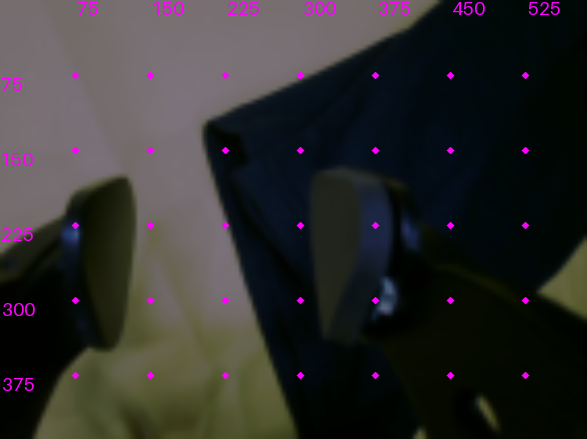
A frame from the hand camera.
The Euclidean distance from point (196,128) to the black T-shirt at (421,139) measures six inches.
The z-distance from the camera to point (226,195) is seven inches.
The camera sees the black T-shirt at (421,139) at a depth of ten inches.
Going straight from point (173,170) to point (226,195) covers one inch.
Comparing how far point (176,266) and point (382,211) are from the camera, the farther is point (176,266).
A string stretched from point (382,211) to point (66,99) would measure five inches.
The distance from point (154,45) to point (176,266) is four inches.
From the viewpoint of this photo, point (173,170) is six inches away.
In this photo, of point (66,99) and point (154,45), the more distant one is point (154,45).
